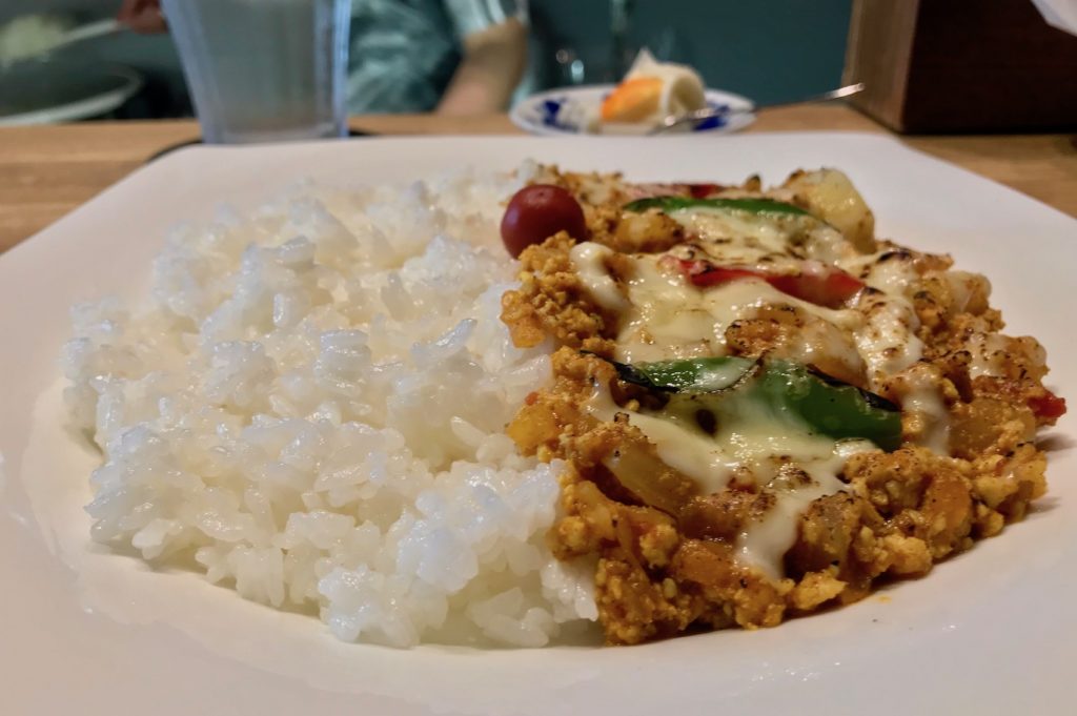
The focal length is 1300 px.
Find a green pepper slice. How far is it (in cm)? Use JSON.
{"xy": [778, 393], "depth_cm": 30.2}
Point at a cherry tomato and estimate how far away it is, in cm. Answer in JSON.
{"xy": [541, 218], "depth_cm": 37.6}
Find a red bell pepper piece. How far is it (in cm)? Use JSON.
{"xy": [791, 284], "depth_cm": 34.1}
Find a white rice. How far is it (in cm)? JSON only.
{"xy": [333, 416], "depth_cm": 31.9}
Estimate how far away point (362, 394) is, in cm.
32.6
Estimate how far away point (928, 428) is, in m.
0.311
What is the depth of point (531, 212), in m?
0.377
